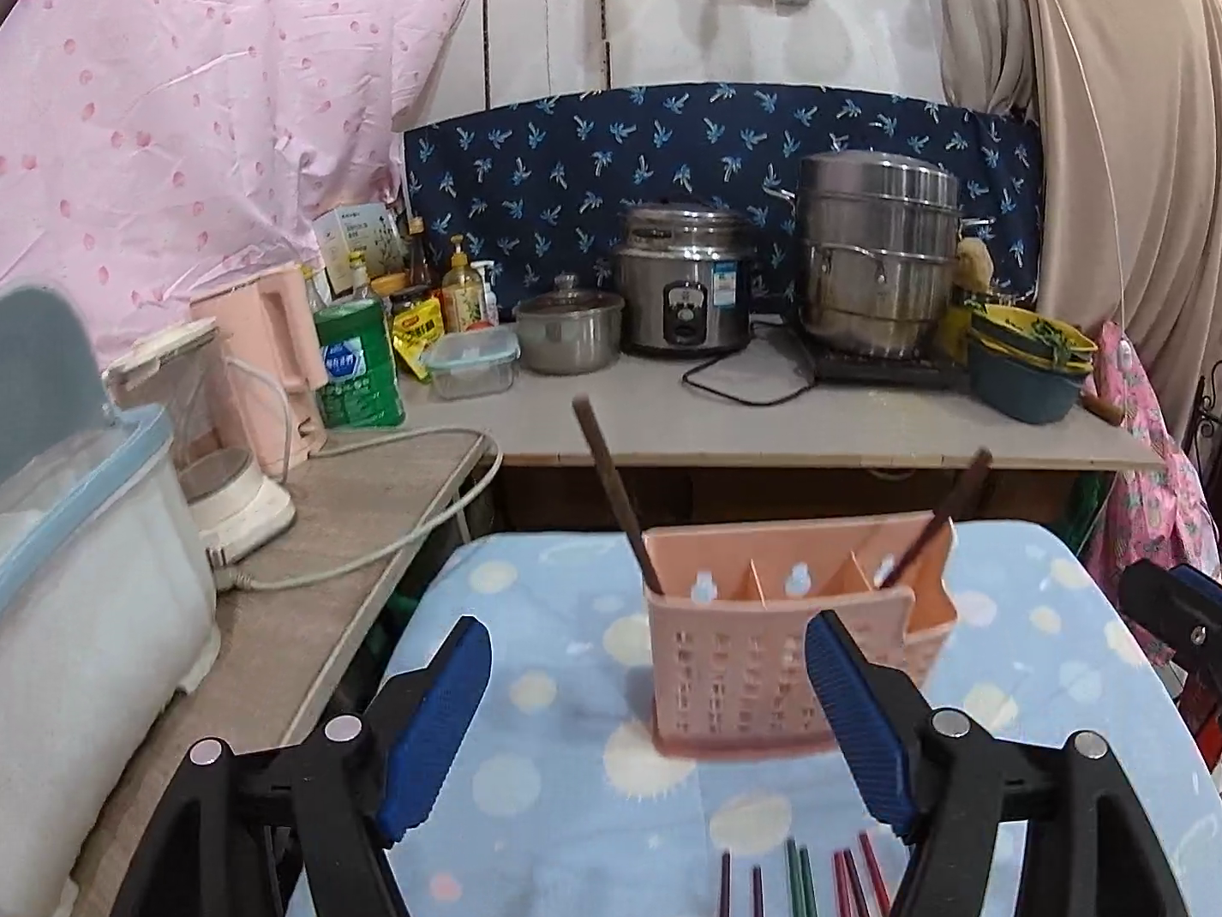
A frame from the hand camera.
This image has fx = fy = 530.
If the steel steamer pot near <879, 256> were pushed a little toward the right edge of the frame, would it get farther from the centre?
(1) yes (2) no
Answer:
1
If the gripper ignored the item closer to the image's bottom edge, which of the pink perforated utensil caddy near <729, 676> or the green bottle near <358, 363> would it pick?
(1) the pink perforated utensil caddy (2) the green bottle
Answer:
2
